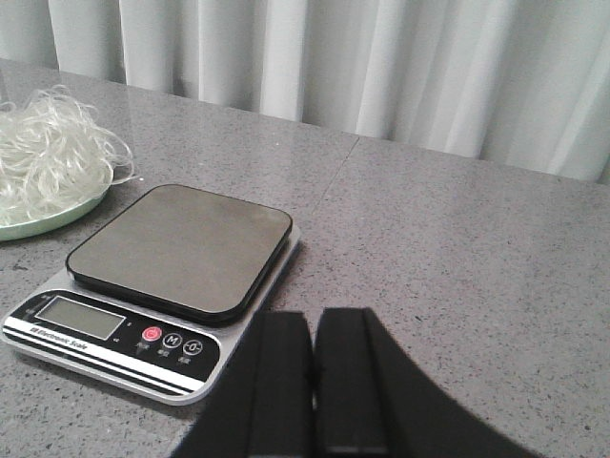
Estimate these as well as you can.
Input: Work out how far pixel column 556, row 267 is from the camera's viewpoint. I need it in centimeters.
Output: 45.1
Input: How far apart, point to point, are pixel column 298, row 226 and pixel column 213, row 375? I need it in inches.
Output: 8.3
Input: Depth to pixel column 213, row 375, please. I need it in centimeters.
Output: 28.3
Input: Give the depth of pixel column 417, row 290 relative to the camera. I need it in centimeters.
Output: 40.2
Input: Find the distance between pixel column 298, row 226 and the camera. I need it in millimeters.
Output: 469
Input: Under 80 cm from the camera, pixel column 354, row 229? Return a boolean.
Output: True
